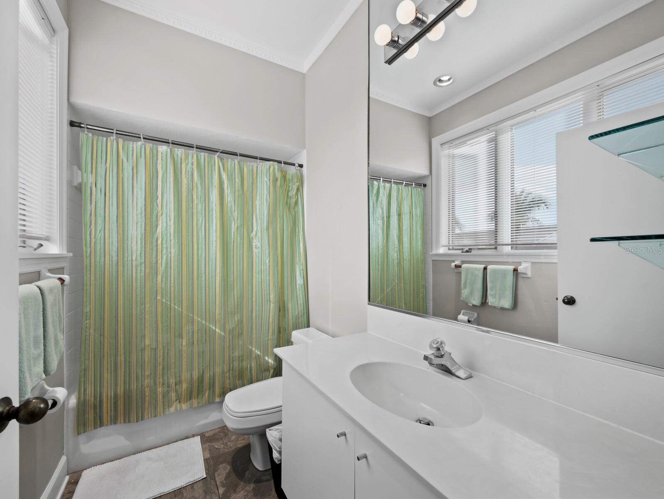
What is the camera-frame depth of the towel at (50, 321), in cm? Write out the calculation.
Edges: (44, 279), (54, 372)
Actual size across the line of sight ≈ 37.4 cm
Size in the image = √((54 - 44)² + (372 - 279)²) = 94 px
Focal length ≈ 270 px
Depth = focal length · actual size / size in the image = 270 · 37.4 / 94 = 107.4 cm
